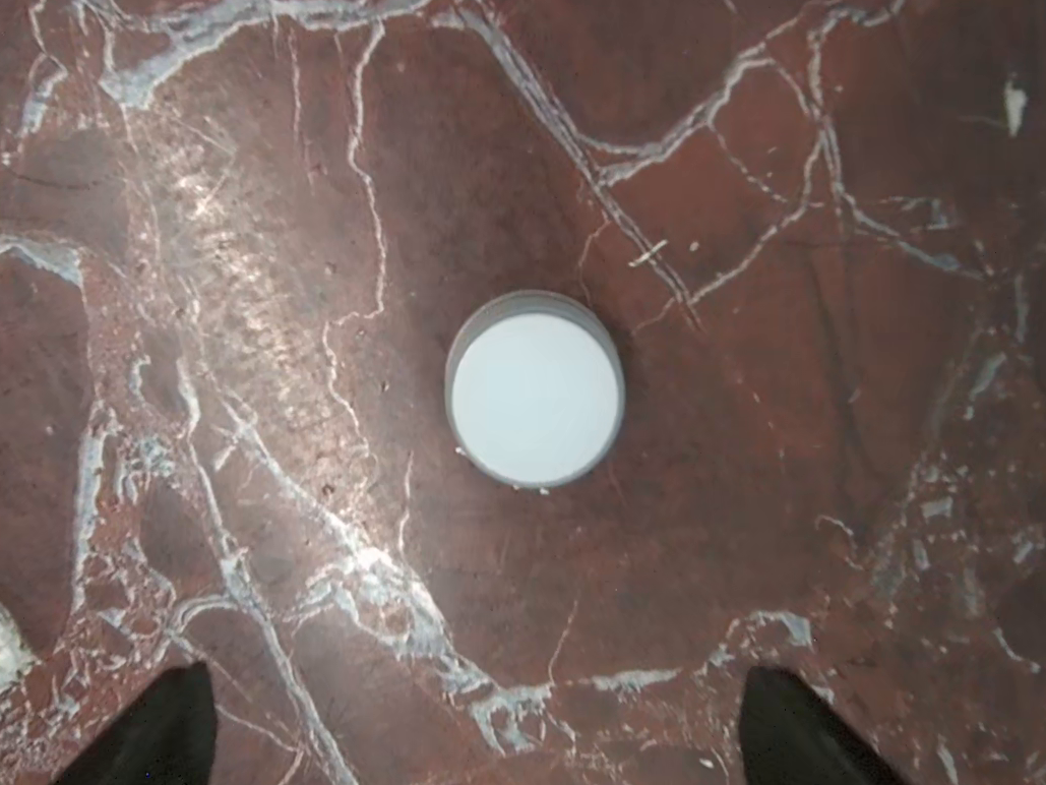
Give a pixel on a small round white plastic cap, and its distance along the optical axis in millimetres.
[537, 391], 150 millimetres

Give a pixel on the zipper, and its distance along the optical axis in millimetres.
no zipper in this image

